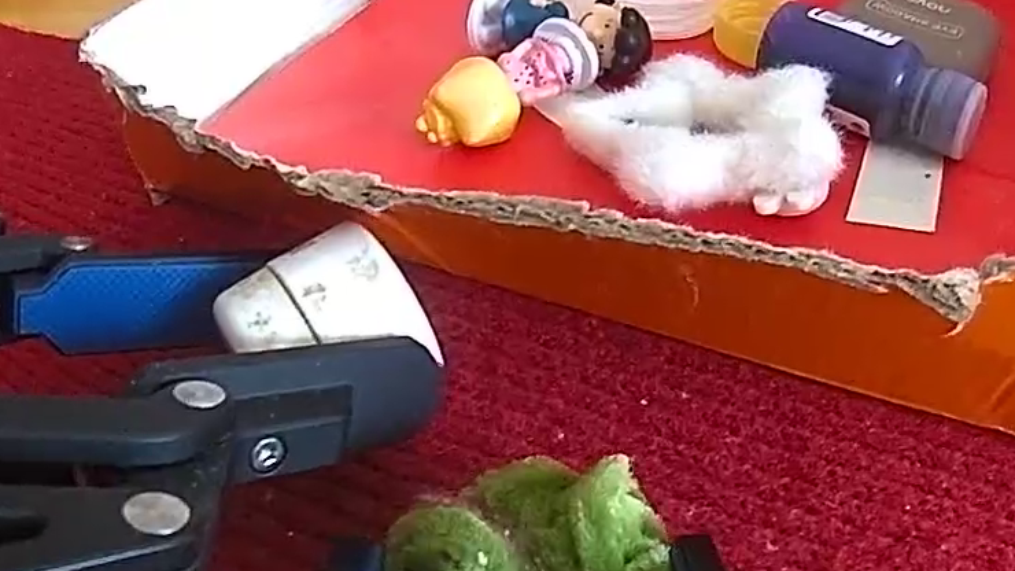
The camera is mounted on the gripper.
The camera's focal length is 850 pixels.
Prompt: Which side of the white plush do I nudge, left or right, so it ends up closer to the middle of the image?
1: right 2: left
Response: 1: right

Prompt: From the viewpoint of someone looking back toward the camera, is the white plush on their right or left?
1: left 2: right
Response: 1: left

